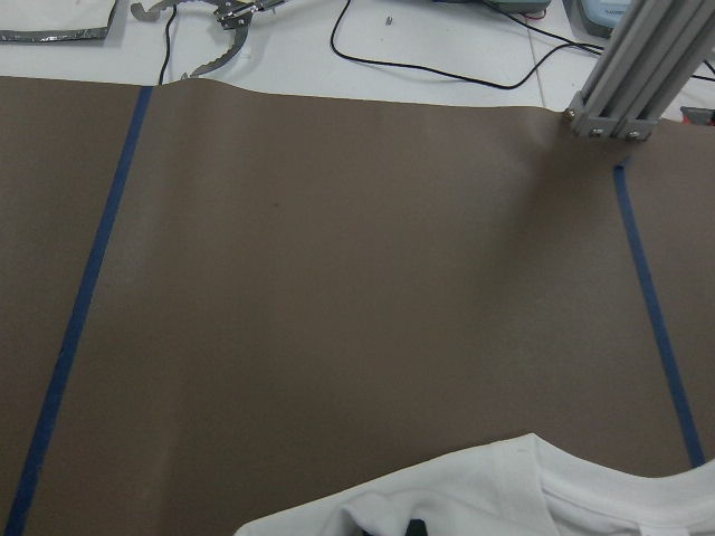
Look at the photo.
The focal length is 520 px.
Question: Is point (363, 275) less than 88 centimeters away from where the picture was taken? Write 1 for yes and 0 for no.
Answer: 1

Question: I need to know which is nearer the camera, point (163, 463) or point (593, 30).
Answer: point (163, 463)

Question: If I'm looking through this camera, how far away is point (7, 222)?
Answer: 37.2 centimeters

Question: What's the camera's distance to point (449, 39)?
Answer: 66.0 centimeters

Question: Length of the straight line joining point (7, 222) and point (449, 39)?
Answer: 53.4 centimeters

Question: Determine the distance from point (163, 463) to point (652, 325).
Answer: 33.8 centimeters

